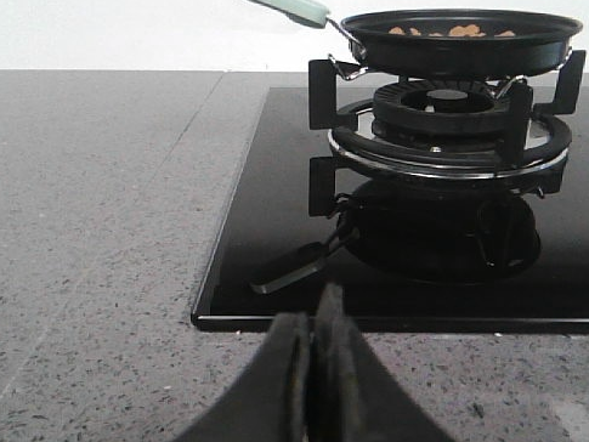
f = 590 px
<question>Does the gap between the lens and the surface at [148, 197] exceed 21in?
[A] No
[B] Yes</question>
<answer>[A]</answer>
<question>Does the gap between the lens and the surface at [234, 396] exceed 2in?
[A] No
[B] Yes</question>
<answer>[B]</answer>
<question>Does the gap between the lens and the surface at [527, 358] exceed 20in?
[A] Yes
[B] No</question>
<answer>[B]</answer>
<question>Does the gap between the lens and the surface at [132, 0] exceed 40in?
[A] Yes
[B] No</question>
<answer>[B]</answer>
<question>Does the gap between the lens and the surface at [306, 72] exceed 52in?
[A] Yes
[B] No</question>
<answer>[B]</answer>
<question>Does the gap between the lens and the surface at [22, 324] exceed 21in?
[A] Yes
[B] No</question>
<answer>[B]</answer>
